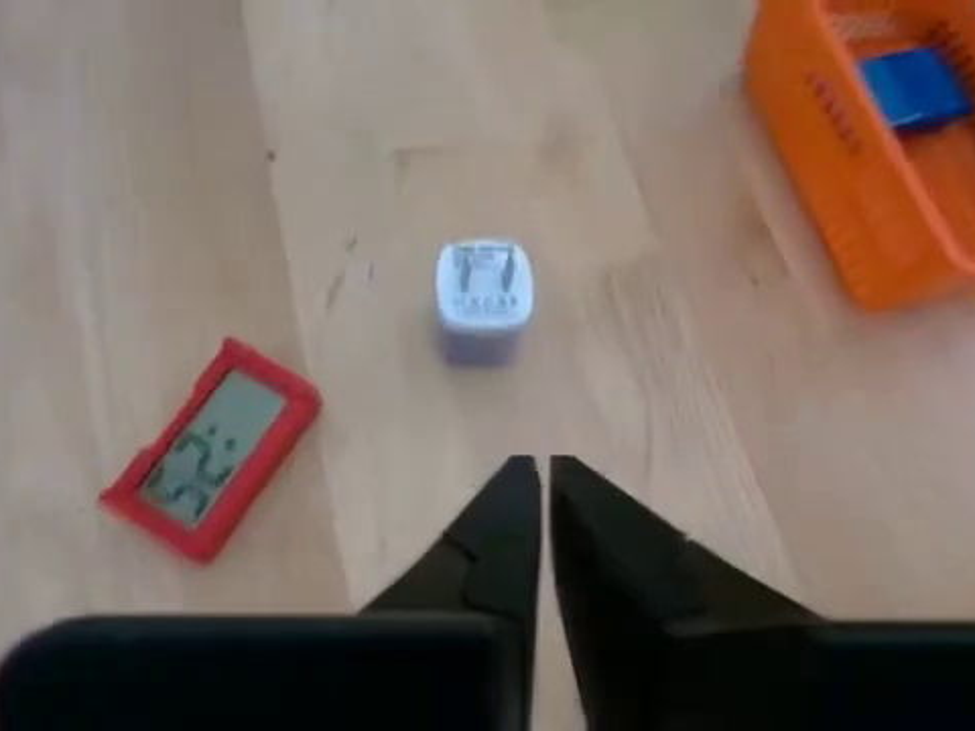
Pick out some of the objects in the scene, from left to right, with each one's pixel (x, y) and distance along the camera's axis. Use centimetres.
- red digital timer: [242, 417], 20.1 cm
- white cube charger: [484, 287], 20.2 cm
- blue plastic object: [917, 92], 27.3 cm

